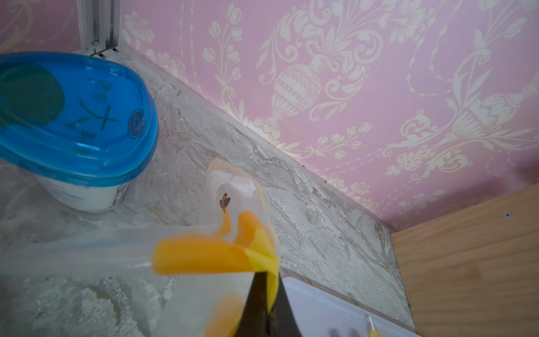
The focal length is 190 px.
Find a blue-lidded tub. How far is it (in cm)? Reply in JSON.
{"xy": [76, 116], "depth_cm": 12.8}
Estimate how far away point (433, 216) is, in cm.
49.7
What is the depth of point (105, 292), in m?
0.16
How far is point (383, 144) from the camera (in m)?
0.39
